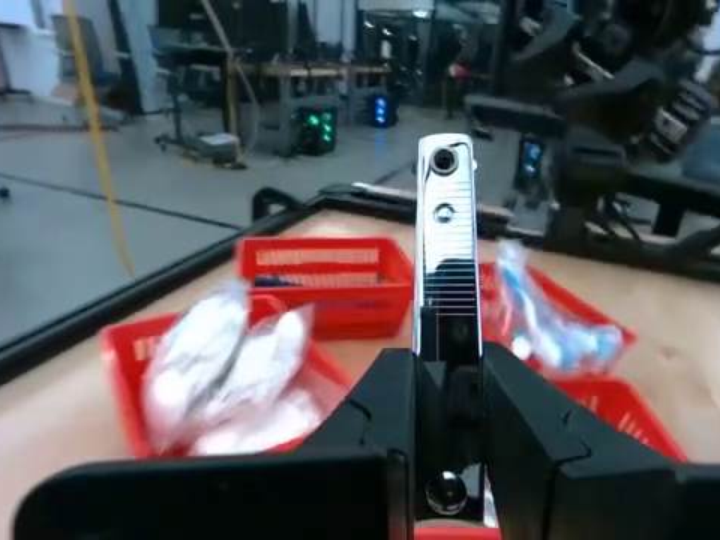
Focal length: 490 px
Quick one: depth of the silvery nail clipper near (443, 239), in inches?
3.9 inches
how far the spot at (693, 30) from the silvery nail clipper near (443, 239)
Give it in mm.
401 millimeters
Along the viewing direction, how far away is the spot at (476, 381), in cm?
9.1 centimeters
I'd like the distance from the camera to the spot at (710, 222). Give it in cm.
85.6 centimeters
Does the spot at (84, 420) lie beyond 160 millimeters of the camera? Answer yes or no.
Yes
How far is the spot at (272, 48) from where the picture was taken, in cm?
412.5 centimeters
